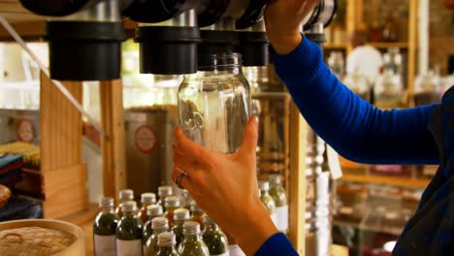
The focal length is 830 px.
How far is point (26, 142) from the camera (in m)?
2.053
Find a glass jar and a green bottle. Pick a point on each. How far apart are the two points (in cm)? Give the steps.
Glass jar: pixel (215, 104), depth ≈ 151.4 cm
Green bottle: pixel (279, 203), depth ≈ 198.6 cm
Gap in the image plane ≈ 26.7 cm
Depth gap = 198.6 - 151.4 = 47.2 cm
Total distance = √(gap in the image plane² + depth gap²) = √(26.7² + 47.2²) = 54.2 cm
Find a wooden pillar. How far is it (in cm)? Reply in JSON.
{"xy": [61, 150], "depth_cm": 208.2}
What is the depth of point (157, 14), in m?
1.294
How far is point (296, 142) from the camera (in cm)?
202.4
